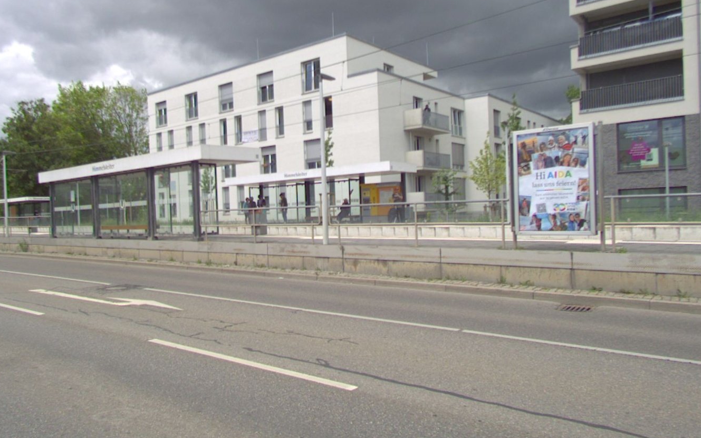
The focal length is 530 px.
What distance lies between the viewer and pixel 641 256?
350 inches

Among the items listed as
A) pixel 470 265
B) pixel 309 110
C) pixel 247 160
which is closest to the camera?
pixel 470 265

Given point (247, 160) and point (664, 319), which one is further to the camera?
point (247, 160)

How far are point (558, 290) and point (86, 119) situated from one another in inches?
2696

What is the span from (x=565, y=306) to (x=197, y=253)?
10.2 meters

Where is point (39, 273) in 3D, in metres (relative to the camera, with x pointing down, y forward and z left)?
(1.43, 13.24, 8.29)

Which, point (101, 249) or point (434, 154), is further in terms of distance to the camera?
point (434, 154)

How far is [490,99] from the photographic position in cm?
4879

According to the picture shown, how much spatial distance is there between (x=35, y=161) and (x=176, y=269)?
4539 centimetres

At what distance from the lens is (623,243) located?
10.1 metres

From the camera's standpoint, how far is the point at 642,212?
903 cm

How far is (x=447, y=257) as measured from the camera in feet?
35.3

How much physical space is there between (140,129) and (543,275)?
70754 millimetres

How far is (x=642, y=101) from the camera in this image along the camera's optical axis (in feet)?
93.6

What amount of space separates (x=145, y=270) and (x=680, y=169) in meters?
25.9

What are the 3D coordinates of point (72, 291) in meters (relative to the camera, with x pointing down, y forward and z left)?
(1.37, 9.76, 5.43)

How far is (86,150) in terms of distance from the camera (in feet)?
206

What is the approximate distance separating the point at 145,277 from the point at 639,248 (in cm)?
1009

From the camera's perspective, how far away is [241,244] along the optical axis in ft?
46.1

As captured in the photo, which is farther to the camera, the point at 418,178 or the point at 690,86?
the point at 418,178

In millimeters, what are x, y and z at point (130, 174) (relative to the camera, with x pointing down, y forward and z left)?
(-1732, 20245, 8852)

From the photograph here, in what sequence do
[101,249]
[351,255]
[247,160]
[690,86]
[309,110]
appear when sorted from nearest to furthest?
[351,255]
[247,160]
[101,249]
[690,86]
[309,110]

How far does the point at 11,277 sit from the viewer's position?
40.7 feet
